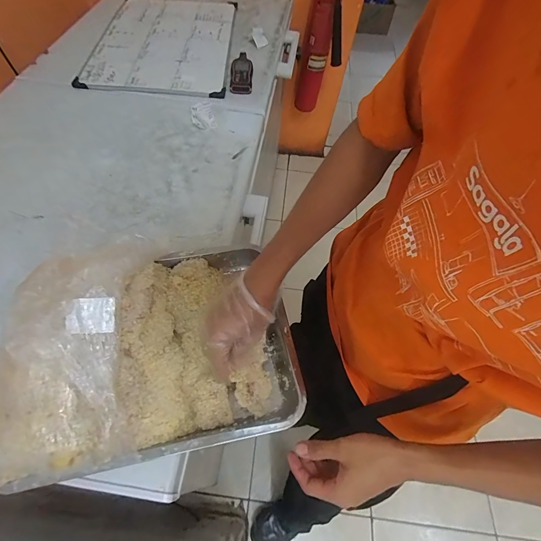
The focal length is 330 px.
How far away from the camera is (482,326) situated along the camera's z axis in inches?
10.28

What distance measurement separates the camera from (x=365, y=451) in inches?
14.86

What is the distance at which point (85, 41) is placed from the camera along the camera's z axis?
89.3 cm

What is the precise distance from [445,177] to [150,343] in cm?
39.4

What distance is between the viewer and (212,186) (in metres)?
0.692

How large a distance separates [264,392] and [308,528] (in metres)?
0.827

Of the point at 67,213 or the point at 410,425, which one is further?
the point at 67,213

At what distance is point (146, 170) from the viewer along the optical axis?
691mm

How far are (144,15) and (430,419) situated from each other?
4.484 feet

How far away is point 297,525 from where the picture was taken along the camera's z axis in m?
1.021

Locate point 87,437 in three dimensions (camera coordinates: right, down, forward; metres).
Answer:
(-0.198, 0.179, 0.356)

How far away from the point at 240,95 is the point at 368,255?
0.647 metres

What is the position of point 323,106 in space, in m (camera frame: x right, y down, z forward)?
(0.292, -0.917, 1.803)

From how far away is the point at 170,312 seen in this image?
0.481 metres

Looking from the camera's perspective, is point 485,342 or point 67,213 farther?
point 67,213

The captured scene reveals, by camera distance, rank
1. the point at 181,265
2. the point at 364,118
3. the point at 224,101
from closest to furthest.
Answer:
the point at 364,118 → the point at 181,265 → the point at 224,101

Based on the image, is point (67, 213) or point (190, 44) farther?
point (190, 44)

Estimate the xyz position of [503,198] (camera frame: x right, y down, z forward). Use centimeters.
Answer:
(16.7, -5.2, 23.7)

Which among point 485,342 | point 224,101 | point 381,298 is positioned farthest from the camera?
point 224,101

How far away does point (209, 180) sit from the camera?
2.295ft

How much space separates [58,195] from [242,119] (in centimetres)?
46.2

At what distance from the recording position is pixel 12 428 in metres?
0.349

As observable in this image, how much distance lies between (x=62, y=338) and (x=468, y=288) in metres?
0.389
